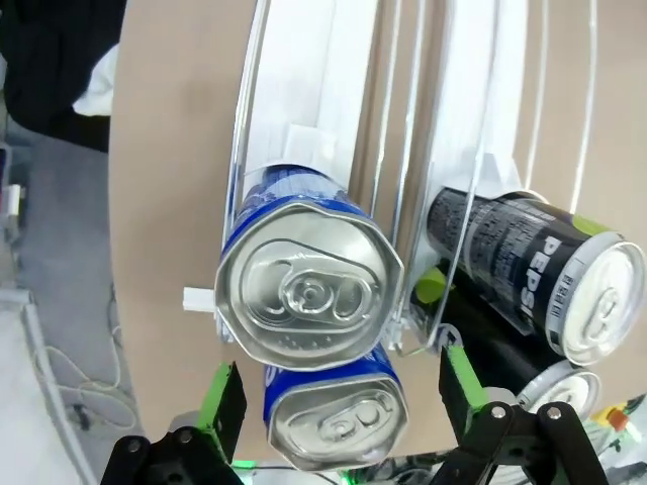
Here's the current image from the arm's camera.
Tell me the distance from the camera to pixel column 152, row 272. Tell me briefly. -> Approximately 9 inches.
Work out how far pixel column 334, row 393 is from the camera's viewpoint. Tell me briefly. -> It's about 4 inches away.
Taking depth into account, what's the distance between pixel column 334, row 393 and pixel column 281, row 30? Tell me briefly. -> Looks like 8 inches.
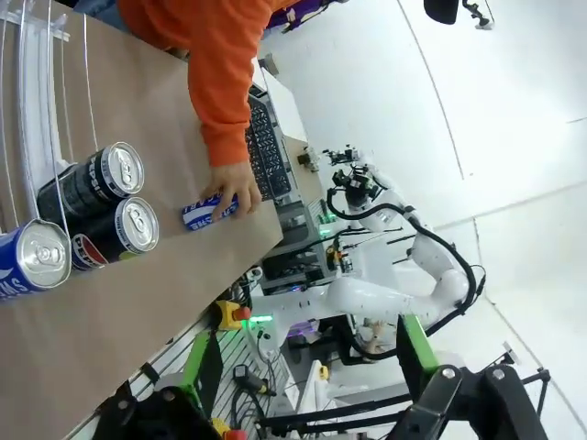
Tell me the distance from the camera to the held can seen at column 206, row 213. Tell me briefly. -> Approximately 25 inches.
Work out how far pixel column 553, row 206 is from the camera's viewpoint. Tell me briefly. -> It's about 151 inches away.
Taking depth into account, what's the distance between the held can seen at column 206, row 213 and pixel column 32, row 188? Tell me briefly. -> Looks like 15 inches.
